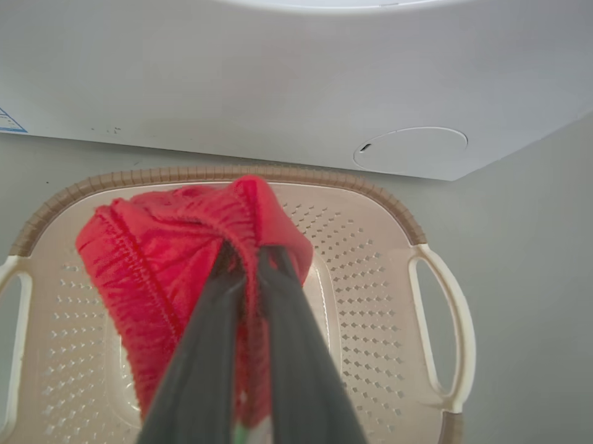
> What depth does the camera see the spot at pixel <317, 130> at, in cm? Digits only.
30.4
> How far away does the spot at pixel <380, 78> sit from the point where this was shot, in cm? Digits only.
23.2
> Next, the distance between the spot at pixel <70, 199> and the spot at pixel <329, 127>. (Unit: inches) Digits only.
9.0
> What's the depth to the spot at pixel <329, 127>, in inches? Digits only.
11.8
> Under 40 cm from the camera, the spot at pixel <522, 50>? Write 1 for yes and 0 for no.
1
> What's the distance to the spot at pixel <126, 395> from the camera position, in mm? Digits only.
285
